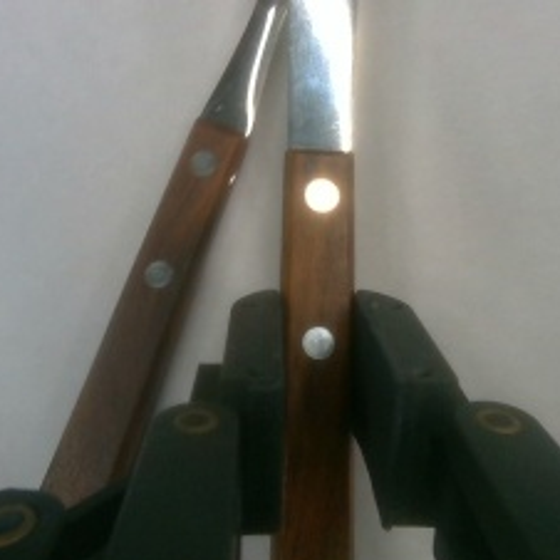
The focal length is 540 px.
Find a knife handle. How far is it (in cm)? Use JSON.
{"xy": [100, 439], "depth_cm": 11.1}
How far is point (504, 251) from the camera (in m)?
0.125
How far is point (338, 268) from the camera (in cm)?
8.9
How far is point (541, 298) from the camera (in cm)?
12.3
